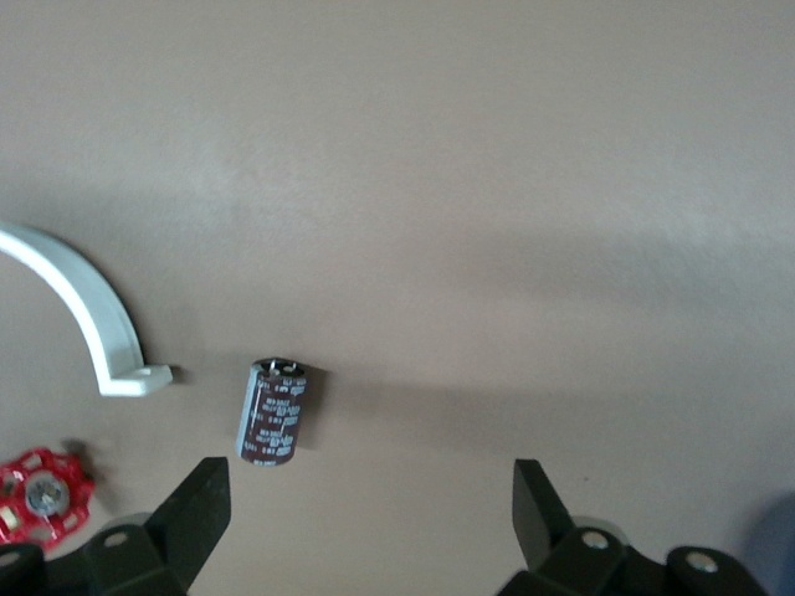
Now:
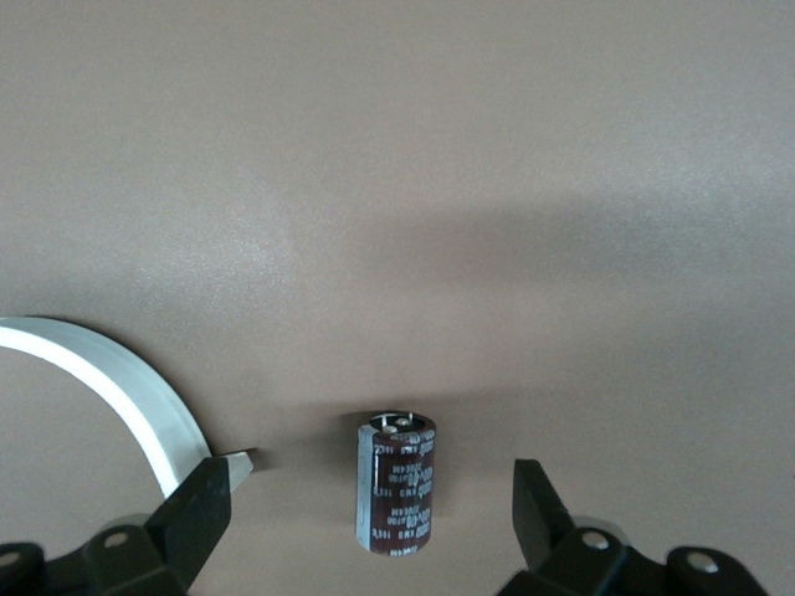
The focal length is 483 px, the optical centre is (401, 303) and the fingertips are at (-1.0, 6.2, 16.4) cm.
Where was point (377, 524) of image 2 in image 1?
[248, 438]
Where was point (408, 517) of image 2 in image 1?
[272, 438]
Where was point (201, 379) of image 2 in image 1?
[146, 303]
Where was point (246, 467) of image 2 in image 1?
[166, 377]
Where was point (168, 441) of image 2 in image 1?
[110, 346]
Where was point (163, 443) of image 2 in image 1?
[105, 347]
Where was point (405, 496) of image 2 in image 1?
[272, 423]
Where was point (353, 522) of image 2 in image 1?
[235, 434]
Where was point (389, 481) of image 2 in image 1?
[262, 408]
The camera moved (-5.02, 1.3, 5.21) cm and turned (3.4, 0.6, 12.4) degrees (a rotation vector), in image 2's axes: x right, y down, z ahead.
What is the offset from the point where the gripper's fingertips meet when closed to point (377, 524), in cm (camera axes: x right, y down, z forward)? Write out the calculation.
In image 1: (248, 438)
Lens distortion: small
Without the rotation = (248, 438) rotated by (-3.4, -0.6, -12.4) degrees = (276, 501)
Shift in x = 276 - 377 = -101 px
Pixels from centre = 276 - 401 = -125 px
Depth = (focal length * move right - pixels from centre * move ahead) / shift = (483 * (-5.02) - (-125) * 5.21) / (-101) = (-2424.66 - (-651.25)) / (-101) = -1773.41 / (-101) = 17.6 cm
Right of the camera = (x - centre x) * depth / focal length = (377 - 401) * 17.6 / 483 = -0.9 cm
Down from the camera = (y - centre y) * depth / focal length = (524 - 303) * 17.6 / 483 = 8.1 cm
From the fingertips = (right, down, depth) - fingertips = (-0.9, 8.1, 17.6) - (-1.0, 6.2, 16.4) = (0.1, 1.9, 1.2) cm
Would closing now pinch that exact spot? no
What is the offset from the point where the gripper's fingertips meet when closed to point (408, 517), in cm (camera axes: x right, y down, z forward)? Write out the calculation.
In image 1: (272, 438)
Lens distortion: small
Without the rotation = (272, 438) rotated by (-3.4, -0.6, -12.4) degrees = (300, 496)
Shift in x = 300 - 408 = -108 px
Pixels from centre = 300 - 401 = -101 px
Depth = (focal length * move right - pixels from centre * move ahead) / shift = (483 * (-5.02) - (-101) * 5.21) / (-108) = (-2424.66 - (-526.21)) / (-108) = -1898.45 / (-108) = 17.6 cm
Right of the camera = (x - centre x) * depth / focal length = (408 - 401) * 17.6 / 483 = 0.3 cm
Down from the camera = (y - centre y) * depth / focal length = (517 - 303) * 17.6 / 483 = 7.8 cm
From the fingertips = (right, down, depth) - fingertips = (0.3, 7.8, 17.6) - (-1.0, 6.2, 16.4) = (1.3, 1.6, 1.2) cm
Would closing now pinch that exact spot? maybe
